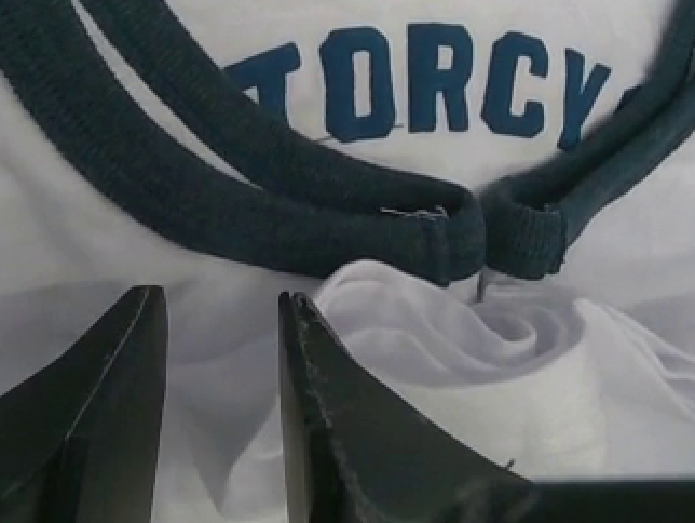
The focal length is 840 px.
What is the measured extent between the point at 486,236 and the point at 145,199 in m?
0.087

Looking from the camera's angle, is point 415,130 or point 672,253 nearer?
point 415,130

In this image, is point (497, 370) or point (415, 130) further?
point (415, 130)

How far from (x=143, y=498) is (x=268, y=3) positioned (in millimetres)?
105

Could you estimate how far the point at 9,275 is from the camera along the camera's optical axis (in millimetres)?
156

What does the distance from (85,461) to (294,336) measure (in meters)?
0.043

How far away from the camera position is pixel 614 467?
199 millimetres

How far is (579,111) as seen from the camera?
0.762 feet

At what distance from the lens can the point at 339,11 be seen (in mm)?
186

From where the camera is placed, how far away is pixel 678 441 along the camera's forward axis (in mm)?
211

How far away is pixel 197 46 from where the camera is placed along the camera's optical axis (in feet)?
0.518

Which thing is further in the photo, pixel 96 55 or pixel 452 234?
pixel 452 234

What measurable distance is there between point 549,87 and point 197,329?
0.115 metres

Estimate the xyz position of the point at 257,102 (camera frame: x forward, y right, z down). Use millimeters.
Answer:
(176, -19, -34)

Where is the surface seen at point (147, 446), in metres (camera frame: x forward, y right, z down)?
(0.126, -0.030, 0.027)

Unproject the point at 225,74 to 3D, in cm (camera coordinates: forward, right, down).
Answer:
(16.4, -2.4, -3.7)

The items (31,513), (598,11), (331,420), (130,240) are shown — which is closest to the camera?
(31,513)

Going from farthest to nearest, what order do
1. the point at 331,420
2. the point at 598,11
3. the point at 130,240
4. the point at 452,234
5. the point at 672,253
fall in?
the point at 672,253 → the point at 598,11 → the point at 452,234 → the point at 130,240 → the point at 331,420

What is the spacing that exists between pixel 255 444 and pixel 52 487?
9.6cm

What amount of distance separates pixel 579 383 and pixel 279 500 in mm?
64

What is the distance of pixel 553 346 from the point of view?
0.564ft

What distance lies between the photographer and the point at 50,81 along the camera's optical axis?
0.138 metres

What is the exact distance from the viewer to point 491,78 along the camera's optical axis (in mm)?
213
